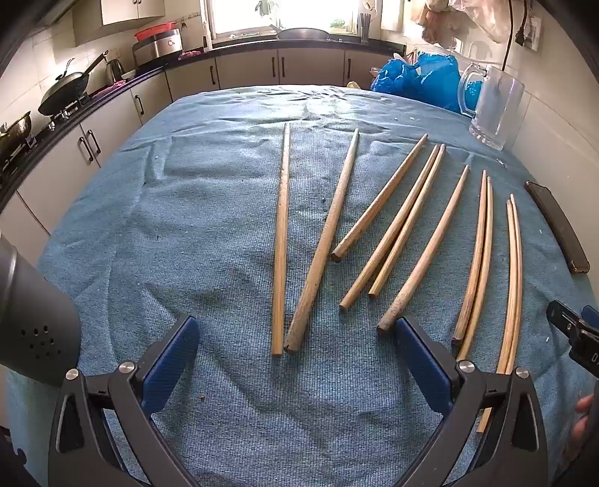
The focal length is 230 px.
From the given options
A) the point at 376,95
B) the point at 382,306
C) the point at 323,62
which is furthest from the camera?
the point at 323,62

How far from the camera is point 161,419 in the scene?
0.08 m

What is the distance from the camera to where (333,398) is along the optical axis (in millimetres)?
90

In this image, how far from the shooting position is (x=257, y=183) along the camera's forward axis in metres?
0.18

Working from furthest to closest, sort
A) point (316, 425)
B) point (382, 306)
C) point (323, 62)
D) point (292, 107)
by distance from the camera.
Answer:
point (323, 62)
point (292, 107)
point (382, 306)
point (316, 425)

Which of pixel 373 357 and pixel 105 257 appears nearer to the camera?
pixel 373 357

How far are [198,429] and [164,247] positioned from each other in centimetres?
11.6

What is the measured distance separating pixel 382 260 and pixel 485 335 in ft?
0.29

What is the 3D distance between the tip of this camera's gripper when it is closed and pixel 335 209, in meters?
0.07

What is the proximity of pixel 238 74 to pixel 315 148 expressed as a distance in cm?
126.9

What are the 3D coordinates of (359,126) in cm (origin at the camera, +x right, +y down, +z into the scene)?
(7.6, -15.2, 24.6)

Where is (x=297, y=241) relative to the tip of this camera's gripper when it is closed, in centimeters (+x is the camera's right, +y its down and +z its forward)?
(0.0, -4.0, 1.2)

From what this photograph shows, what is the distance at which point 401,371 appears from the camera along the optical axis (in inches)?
3.76

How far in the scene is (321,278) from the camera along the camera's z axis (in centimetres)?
12.7

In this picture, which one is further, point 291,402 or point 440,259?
point 440,259

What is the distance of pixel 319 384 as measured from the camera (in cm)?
9.4

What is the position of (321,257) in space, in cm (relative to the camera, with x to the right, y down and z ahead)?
(1.4, 0.4, 13.1)

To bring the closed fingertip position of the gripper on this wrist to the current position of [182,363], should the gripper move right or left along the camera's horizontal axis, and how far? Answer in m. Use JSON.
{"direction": "left", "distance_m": 0.052}

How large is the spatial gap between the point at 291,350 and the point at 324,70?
1381 mm

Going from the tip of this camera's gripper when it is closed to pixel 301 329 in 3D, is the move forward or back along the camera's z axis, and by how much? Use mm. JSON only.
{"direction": "back", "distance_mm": 24}

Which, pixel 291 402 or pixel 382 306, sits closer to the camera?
pixel 291 402

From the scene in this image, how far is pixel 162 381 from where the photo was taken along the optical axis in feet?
0.22

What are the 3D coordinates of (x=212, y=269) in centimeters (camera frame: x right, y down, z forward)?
(-5.0, 1.1, 13.0)

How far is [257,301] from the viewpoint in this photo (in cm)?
12.0

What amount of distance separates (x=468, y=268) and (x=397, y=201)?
0.08 m

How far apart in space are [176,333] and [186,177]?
0.496 ft

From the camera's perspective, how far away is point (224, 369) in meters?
0.10
